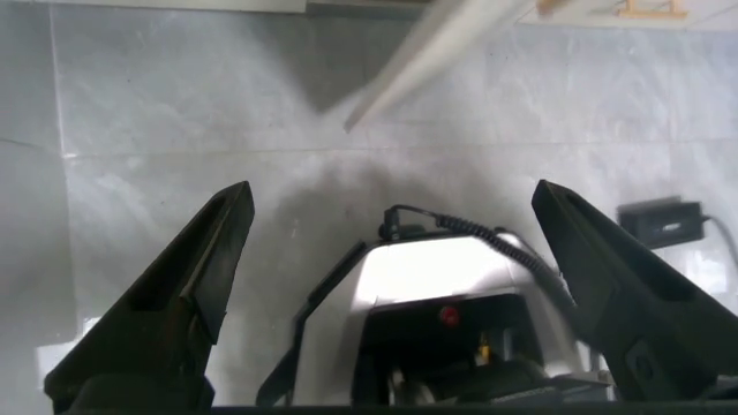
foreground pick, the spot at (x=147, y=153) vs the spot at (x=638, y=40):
spot at (x=147, y=153)
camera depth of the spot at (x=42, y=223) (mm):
596
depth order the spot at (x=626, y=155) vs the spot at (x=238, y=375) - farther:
spot at (x=626, y=155)
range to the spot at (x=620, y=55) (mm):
945
